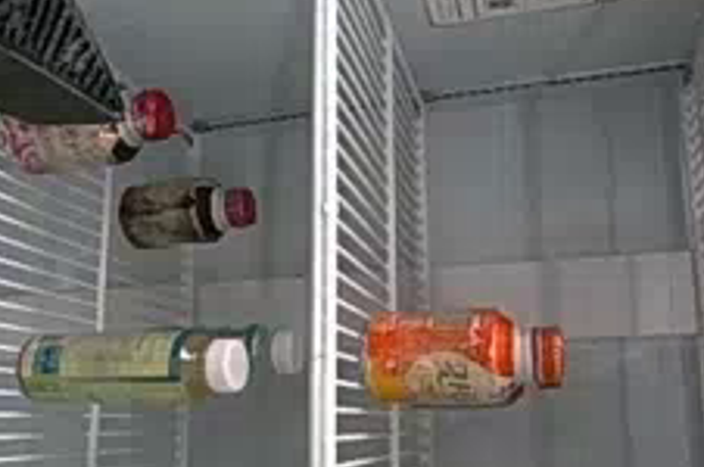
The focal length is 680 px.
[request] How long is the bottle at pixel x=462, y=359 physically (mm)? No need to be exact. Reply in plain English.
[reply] Looks like 129 millimeters.
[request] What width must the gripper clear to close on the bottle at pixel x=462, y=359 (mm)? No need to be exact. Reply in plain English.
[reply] Close to 62 millimeters.
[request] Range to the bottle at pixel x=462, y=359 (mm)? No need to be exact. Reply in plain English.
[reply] Roughly 440 millimeters.
